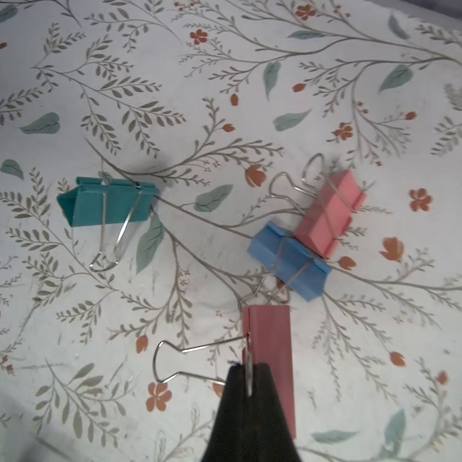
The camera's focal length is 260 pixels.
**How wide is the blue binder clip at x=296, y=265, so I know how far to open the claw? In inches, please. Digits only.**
1.0

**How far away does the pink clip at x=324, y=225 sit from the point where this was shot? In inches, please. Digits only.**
6.5

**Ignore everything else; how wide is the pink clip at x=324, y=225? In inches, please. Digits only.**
1.1

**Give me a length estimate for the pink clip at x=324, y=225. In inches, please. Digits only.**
2.1

